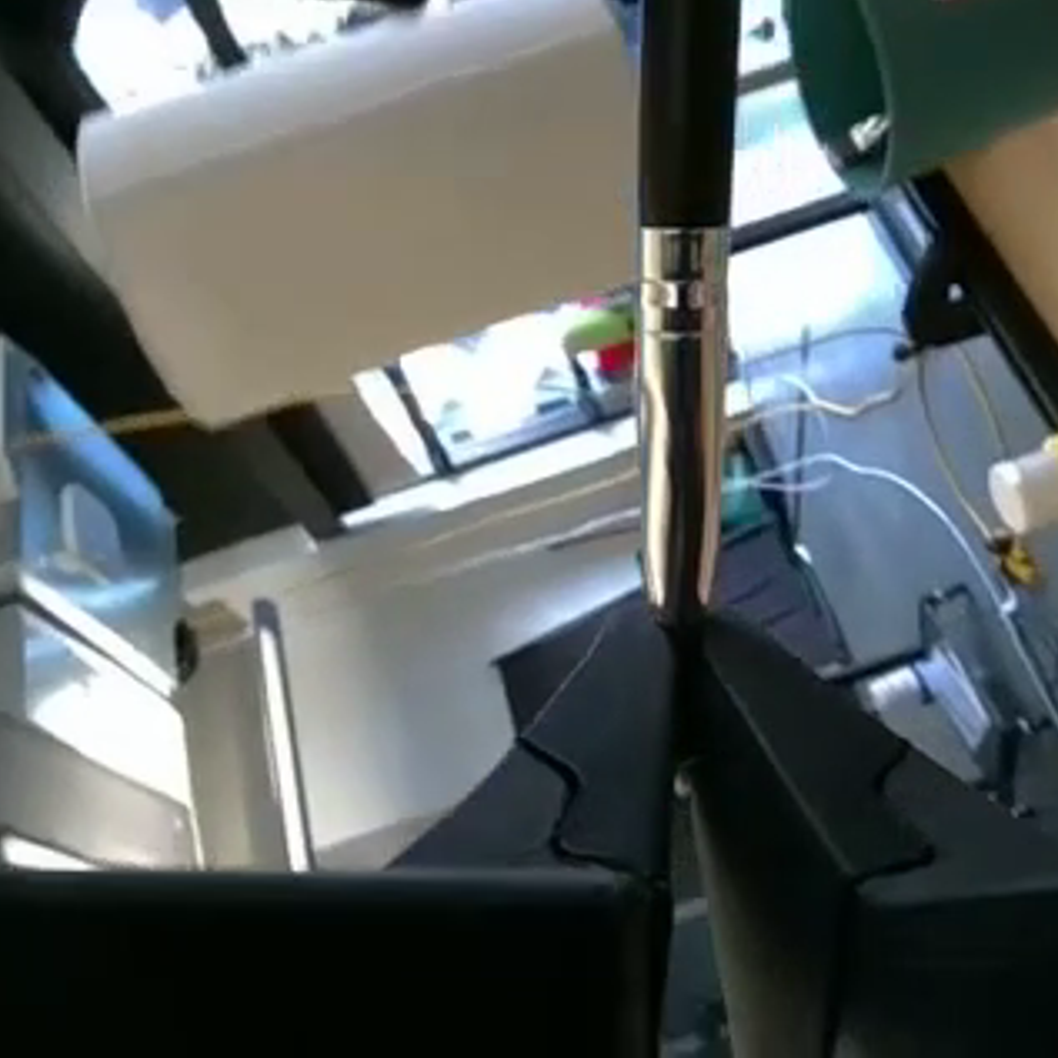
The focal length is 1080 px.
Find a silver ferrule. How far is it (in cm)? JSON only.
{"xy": [682, 251], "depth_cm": 8.9}
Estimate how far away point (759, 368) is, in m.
4.89
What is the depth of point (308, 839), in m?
4.21
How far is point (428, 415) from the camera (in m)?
5.18
